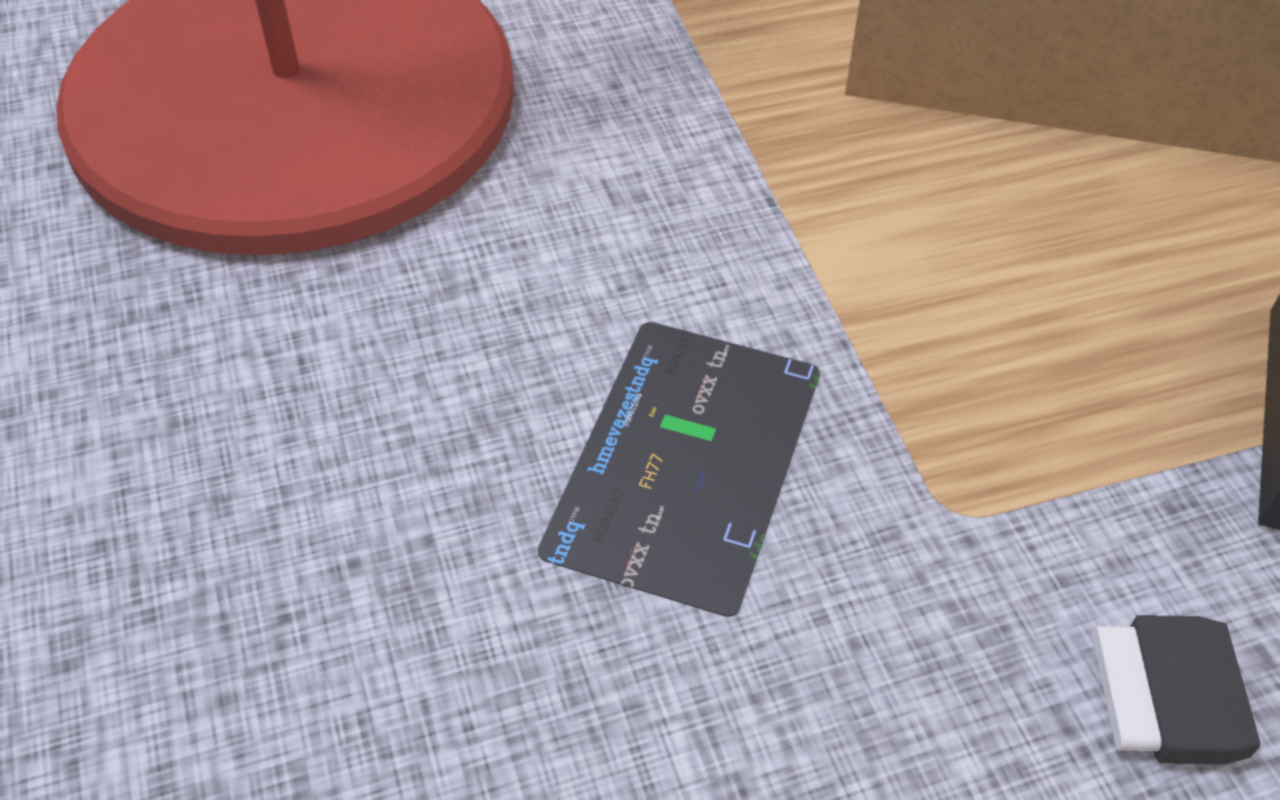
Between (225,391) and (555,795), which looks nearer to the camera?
(555,795)

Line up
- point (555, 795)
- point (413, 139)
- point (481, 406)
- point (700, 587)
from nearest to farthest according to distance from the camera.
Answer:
point (555, 795)
point (700, 587)
point (481, 406)
point (413, 139)

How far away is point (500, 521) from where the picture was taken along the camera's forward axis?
0.356 meters

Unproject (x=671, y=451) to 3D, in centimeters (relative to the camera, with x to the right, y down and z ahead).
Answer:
(0.9, 1.4, 37.0)

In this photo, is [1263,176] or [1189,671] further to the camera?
[1263,176]

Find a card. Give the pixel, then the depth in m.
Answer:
[683, 469], 0.366 m

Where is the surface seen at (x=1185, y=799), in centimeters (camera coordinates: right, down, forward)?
(12.4, 9.1, 31.1)

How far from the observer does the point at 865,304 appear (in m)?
0.405

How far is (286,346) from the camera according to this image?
0.393 meters

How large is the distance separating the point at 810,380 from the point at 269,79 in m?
0.205

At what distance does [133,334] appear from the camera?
39.5cm

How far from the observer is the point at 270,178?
0.416 m

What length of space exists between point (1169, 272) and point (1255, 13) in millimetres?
80

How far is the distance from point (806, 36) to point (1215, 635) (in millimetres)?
255

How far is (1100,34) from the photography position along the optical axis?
42.4 cm

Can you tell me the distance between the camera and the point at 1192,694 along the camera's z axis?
31.7 centimetres

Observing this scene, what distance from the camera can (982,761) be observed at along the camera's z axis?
316mm

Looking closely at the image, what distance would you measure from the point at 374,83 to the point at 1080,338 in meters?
0.236
